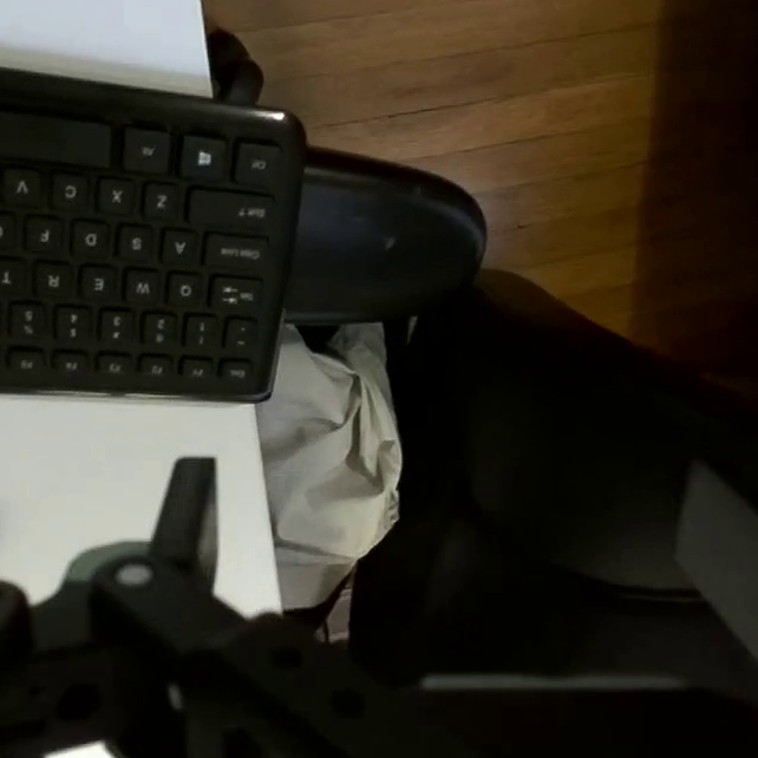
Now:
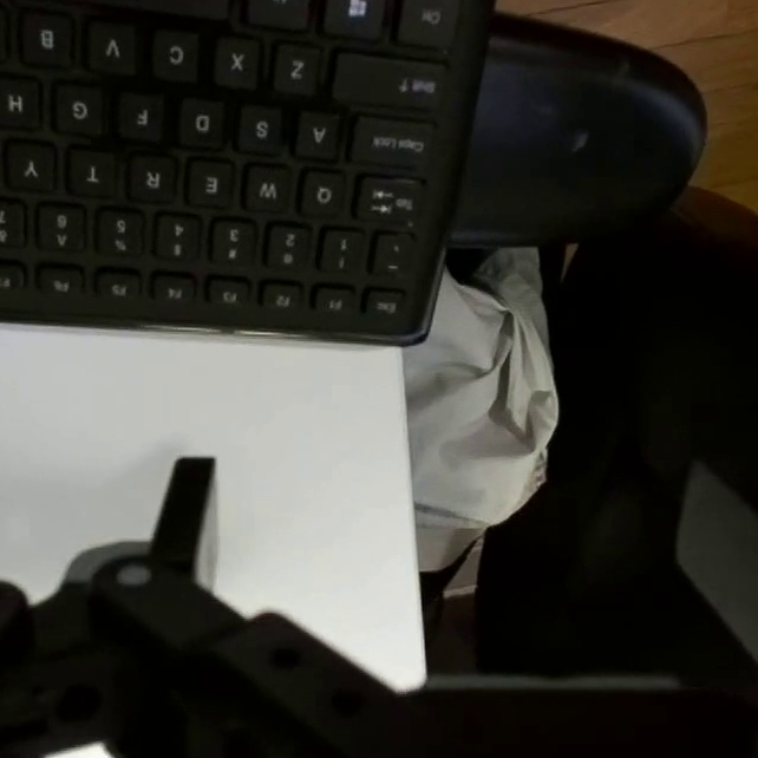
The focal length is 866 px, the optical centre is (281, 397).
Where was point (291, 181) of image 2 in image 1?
[160, 280]
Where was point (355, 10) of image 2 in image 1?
[203, 160]
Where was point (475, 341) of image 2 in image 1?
[328, 399]
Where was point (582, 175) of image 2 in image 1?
[394, 268]
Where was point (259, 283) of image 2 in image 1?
[137, 357]
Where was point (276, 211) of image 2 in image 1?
[149, 303]
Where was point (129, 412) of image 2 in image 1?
[34, 462]
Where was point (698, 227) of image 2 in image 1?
[501, 304]
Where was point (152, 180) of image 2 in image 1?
[53, 281]
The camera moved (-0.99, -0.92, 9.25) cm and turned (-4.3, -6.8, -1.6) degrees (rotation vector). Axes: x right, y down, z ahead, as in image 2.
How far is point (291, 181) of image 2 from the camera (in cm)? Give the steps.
Same point in image 1: (160, 280)
Lens distortion: small
Without the rotation = (160, 280) rotated by (4.3, 6.8, 1.6) degrees = (267, 212)
Shift in y = 212 - 181 = 31 px
Pixels from centre = 212 - 397 = -185 px
Depth = (focal length × move down - pixels from centre × move ahead) / shift = (866 × (-0.92) - (-185) × 9.25) / 31 = (-796.72 - (-1711.25)) / 31 = 914.53 / 31 = 29.5 cm
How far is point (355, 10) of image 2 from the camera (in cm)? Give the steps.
Same point in image 1: (203, 160)
Lens distortion: small
Without the rotation = (203, 160) rotated by (4.3, 6.8, 1.6) degrees = (313, 89)
Shift in y = 89 - 10 = 79 px
Pixels from centre = 89 - 397 = -308 px
Depth = (focal length × move down - pixels from centre × move ahead) / shift = (866 × (-0.92) - (-308) × 9.25) / 79 = (-796.72 - (-2849)) / 79 = 2052.28 / 79 = 26.0 cm
